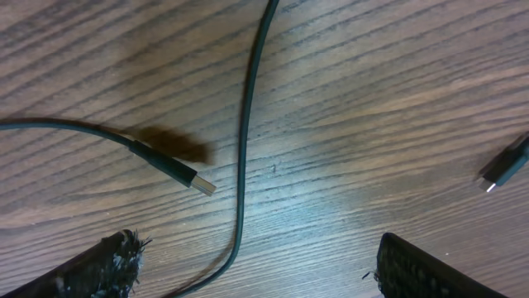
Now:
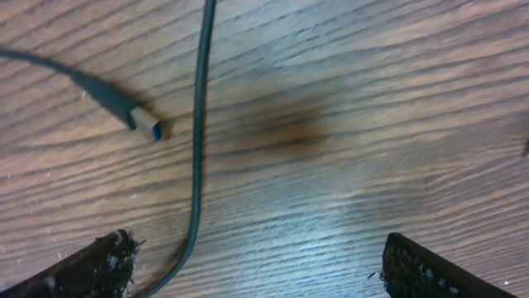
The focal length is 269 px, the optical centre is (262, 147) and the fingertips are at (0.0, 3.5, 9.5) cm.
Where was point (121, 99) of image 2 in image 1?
[177, 165]
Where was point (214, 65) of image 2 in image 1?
[251, 129]
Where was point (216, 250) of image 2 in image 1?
[250, 253]
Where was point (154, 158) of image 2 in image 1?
[200, 197]
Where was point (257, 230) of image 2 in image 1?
[282, 238]
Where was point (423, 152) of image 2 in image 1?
[407, 182]
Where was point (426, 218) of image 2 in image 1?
[403, 222]
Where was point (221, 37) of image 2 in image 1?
[258, 107]
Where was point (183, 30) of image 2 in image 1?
[224, 100]
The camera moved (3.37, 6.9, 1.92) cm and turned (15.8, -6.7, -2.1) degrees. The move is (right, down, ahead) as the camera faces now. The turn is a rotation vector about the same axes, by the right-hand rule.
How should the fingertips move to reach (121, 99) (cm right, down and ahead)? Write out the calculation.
Same point in image 1: (177, 165)
Lens distortion: small
Corrected for the turn = (177, 165) rotated by (-15.8, 6.7, 2.1) degrees = (205, 238)
Disparity in y = 238 - 99 = 139 px
Pixels from centre = 238 - 147 = 91 px
Depth = (focal length · move down - pixels from centre · move ahead) / disparity = (269 · 6.9 - 91 · 1.92) / 139 = (1856.1 - 174.72) / 139 = 1681.38 / 139 = 12.1 cm
Right of the camera = (x - centre x) · depth / focal length = (121 - 262) · 12.1 / 269 = -6.3 cm
Down from the camera = (y - centre y) · depth / focal length = (99 - 147) · 12.1 / 269 = -2.2 cm
Offset = (right, down, depth) - fingertips = (-6.3, -2.2, 12.1) - (0.0, 3.5, 9.5) = (-6.3, -5.7, 2.6) cm
Between the fingers? no
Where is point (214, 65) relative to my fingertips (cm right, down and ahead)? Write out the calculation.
Same point in image 1: (251, 129)
Lens distortion: small
Corrected for the turn = (251, 129) rotated by (-15.8, 6.7, 2.1) degrees = (282, 204)
Disparity in y = 204 - 65 = 139 px
Pixels from centre = 204 - 147 = 57 px
Depth = (focal length · move down - pixels from centre · move ahead) / disparity = (269 · 6.9 - 57 · 1.92) / 139 = (1856.1 - 109.44) / 139 = 1746.66 / 139 = 12.6 cm
Right of the camera = (x - centre x) · depth / focal length = (214 - 262) · 12.6 / 269 = -2.2 cm
Down from the camera = (y - centre y) · depth / focal length = (65 - 147) · 12.6 / 269 = -3.8 cm
Offset = (right, down, depth) - fingertips = (-2.2, -3.8, 12.6) - (0.0, 3.5, 9.5) = (-2.2, -7.3, 3.1) cm
Between the fingers? no
